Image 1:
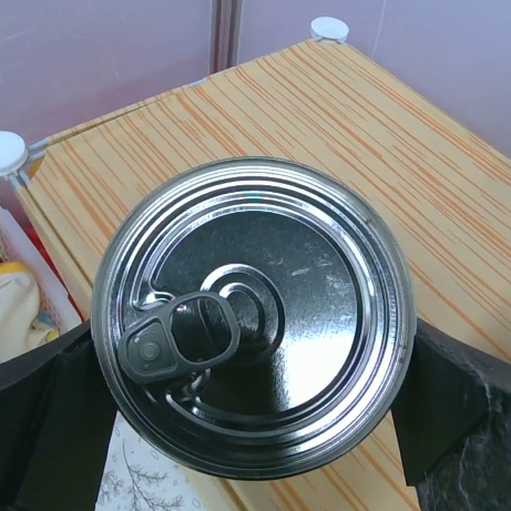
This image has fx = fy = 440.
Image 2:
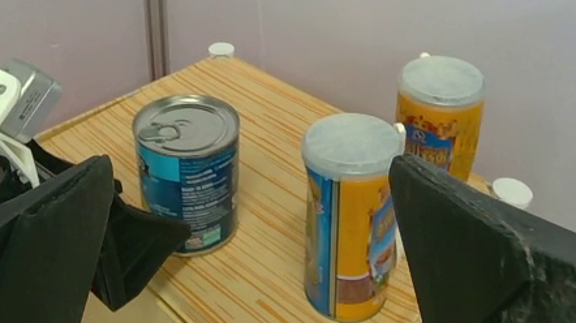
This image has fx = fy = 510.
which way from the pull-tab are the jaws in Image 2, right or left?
right

